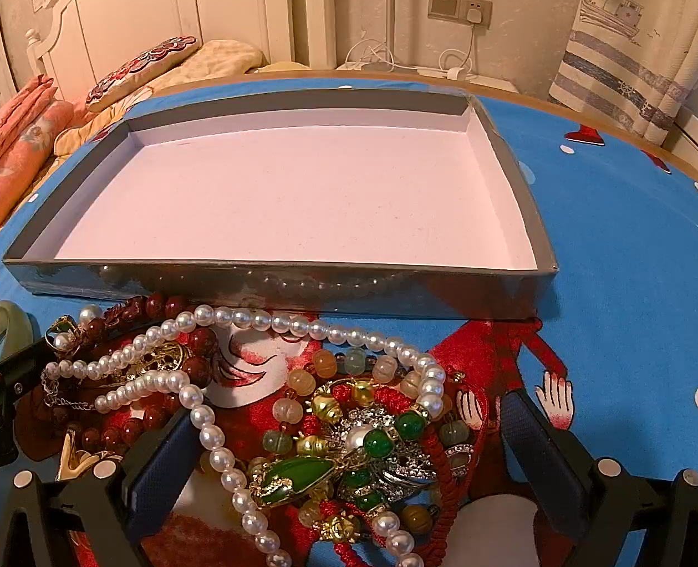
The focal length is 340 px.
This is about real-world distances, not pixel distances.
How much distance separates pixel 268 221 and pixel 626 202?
0.249m

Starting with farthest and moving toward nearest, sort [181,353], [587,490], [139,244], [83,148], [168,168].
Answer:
[83,148], [168,168], [139,244], [181,353], [587,490]

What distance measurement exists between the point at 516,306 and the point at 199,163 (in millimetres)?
216

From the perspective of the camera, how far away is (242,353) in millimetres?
125

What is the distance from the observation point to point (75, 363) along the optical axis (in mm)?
105

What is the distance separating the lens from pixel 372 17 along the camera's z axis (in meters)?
0.767

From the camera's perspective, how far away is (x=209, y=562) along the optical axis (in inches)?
2.94

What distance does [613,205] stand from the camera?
0.601 ft

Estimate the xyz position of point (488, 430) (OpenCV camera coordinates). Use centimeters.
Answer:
(4.8, 5.1, 10.3)

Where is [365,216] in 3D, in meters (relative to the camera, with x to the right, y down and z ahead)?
(0.008, -0.033, 0.170)

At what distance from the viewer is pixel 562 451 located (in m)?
0.066

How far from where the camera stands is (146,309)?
0.126m

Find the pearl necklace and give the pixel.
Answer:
(223, 451)

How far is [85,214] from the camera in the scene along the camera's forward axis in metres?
0.193

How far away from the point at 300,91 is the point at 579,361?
0.795 feet

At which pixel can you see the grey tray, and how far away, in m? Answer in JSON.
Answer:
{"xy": [268, 282], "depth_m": 0.121}

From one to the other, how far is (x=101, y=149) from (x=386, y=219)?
24.0 centimetres

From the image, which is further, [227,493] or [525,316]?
[525,316]

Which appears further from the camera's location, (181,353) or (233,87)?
(233,87)
